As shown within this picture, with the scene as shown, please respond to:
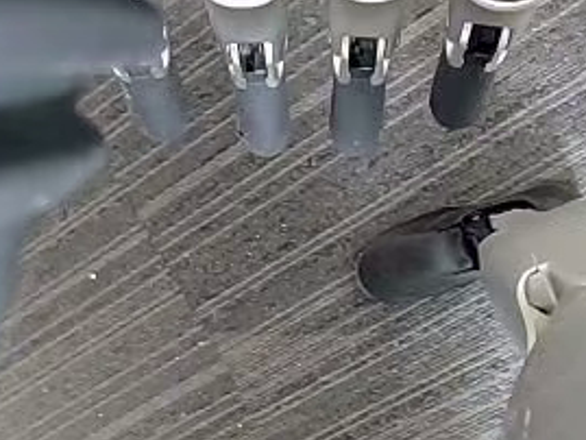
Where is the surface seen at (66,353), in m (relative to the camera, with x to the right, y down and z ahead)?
(-0.220, 0.131, 0.669)

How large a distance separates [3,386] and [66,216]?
0.626 feet

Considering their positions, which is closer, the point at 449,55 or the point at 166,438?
the point at 449,55

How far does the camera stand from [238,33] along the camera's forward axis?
6.36 inches

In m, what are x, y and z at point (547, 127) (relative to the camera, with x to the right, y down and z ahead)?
(0.203, -0.073, 0.543)

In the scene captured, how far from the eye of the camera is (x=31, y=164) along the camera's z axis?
0.216ft

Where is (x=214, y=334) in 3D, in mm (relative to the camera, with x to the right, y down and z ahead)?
(-72, 106, 629)

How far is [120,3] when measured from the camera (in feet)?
0.222

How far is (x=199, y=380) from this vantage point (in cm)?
63.8

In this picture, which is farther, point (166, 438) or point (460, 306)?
point (166, 438)

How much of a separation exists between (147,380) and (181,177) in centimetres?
19.7

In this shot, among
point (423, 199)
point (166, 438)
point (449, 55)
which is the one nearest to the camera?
point (449, 55)

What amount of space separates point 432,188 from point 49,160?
0.522 m

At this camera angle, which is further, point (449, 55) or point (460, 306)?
point (460, 306)

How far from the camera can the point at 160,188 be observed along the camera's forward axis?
0.626m

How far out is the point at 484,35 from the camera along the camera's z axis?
0.529ft

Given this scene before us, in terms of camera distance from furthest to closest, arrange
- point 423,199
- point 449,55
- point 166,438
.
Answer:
point 166,438 > point 423,199 > point 449,55

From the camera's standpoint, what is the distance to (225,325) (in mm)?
626

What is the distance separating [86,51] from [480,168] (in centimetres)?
52.4

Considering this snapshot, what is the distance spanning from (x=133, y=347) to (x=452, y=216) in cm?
32.2

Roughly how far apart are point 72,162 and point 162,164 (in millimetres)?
562

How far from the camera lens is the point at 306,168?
59.3 centimetres

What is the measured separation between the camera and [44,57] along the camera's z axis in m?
0.062
